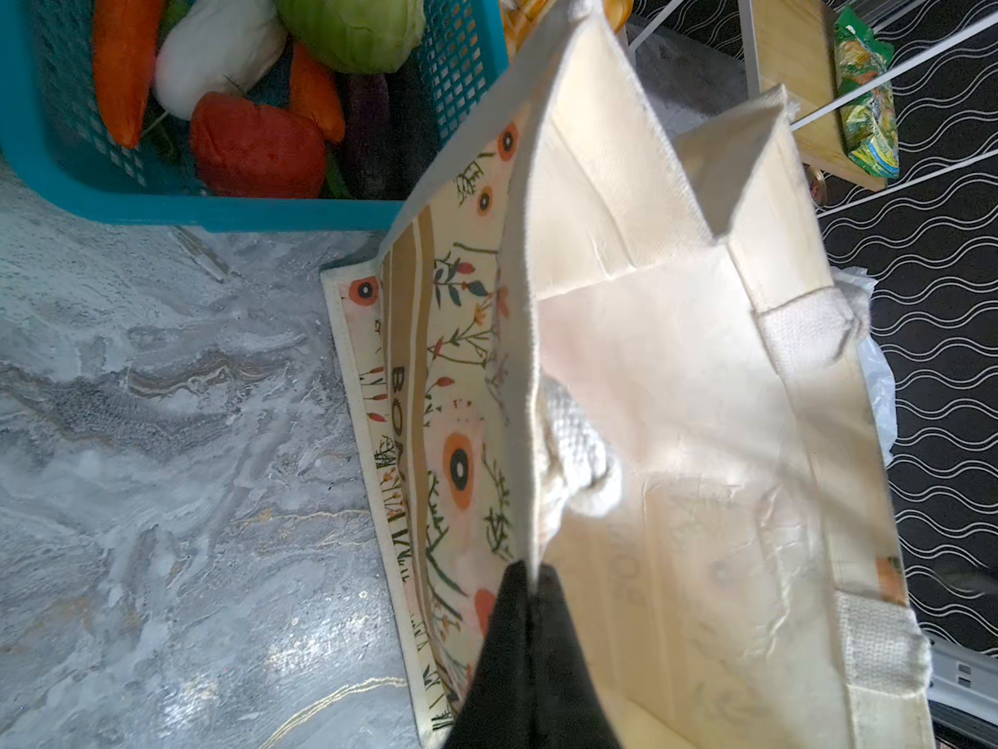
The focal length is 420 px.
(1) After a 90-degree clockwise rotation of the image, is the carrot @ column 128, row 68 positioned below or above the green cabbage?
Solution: above
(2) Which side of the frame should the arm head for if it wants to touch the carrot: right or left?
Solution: left
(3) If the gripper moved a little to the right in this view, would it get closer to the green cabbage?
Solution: no
